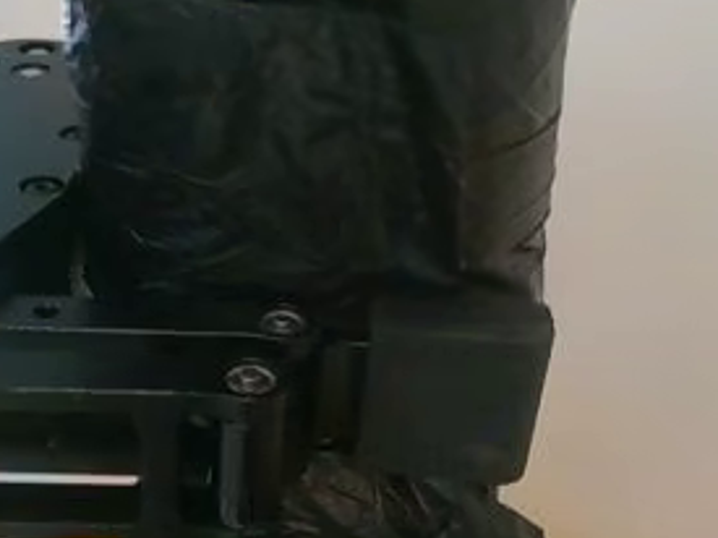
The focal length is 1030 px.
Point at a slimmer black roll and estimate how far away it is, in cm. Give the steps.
Location: (319, 79)
Endpoints: (84, 101), (560, 101)
Apparent span = 560 − 84 = 476 px
Real span ≈ 4.6 cm
Distance = focal length × real span ÷ apparent span = 1030 × 4.6 ÷ 476 = 10.0 cm
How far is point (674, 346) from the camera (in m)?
0.39
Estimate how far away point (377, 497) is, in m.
0.12
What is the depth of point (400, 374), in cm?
11.3
